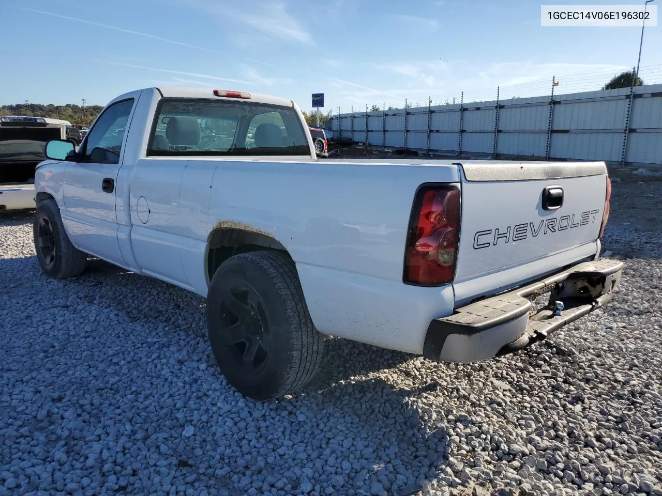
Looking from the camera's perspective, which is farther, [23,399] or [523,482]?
[23,399]

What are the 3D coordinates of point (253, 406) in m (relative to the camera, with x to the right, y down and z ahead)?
(-0.46, 0.95, 2.93)

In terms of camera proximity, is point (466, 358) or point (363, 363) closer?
point (466, 358)

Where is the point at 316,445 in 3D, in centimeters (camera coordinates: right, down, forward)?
(-8, 105, 259)

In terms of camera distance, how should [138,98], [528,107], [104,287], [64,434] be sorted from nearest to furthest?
[64,434], [138,98], [104,287], [528,107]

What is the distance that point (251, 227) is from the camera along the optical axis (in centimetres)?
286

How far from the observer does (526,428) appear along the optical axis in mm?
2758

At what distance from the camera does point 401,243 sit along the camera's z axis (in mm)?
2209

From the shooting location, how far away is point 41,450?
2.48m

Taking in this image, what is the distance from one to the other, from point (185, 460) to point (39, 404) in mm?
1126

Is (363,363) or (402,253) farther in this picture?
(363,363)

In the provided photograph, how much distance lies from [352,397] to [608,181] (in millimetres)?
2335

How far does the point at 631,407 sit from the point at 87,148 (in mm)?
5069

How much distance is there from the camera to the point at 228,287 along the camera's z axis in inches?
116

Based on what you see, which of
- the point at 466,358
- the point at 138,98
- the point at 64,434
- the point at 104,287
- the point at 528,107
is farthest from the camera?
the point at 528,107

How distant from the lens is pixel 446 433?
2699 mm

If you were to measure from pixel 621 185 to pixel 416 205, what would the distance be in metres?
13.2

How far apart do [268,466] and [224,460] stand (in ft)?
0.78

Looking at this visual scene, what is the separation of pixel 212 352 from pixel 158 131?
193cm

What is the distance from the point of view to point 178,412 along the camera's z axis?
2893 millimetres

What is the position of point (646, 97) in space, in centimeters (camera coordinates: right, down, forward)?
(922, -439, 1425)

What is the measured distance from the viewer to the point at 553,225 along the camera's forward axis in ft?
9.27

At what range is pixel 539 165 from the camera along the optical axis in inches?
104
